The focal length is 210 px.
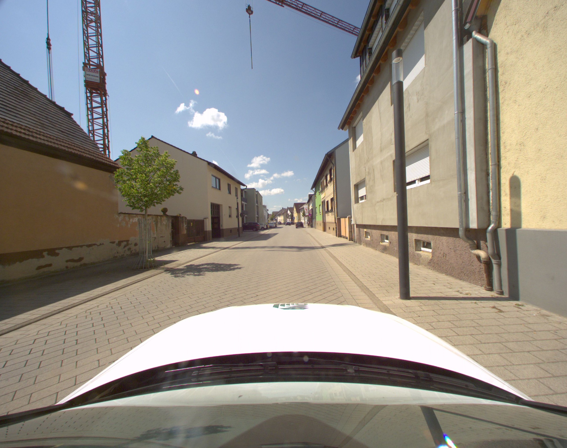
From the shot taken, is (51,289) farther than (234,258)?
No

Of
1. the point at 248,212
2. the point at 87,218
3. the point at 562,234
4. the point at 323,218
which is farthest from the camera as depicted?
the point at 248,212

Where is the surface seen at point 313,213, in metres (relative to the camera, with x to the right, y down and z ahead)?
(5.39, -1.87, 44.08)

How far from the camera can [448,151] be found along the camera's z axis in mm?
4646

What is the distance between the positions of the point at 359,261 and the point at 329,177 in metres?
15.1

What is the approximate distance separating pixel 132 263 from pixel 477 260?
1093 cm

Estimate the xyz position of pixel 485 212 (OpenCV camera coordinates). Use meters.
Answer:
(3.75, -0.19, 4.02)

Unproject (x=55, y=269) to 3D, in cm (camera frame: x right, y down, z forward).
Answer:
(-797, 158, 730)

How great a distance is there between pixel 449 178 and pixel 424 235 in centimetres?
179

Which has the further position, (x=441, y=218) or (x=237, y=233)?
(x=237, y=233)

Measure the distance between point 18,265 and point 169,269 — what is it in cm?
401

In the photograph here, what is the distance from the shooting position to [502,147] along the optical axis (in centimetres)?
365

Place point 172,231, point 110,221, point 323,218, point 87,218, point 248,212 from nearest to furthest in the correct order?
point 87,218
point 110,221
point 172,231
point 323,218
point 248,212

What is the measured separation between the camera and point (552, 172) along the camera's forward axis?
2973mm

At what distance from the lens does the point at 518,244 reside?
3.38 meters

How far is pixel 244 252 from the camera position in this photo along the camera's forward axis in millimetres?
10540

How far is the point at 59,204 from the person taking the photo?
750 centimetres

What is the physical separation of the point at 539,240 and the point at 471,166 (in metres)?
1.63

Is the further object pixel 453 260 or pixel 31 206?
pixel 31 206

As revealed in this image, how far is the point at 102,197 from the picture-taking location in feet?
30.1

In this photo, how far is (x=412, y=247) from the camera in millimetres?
6485

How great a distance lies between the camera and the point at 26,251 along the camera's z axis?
6.53 metres

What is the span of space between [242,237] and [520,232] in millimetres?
21011
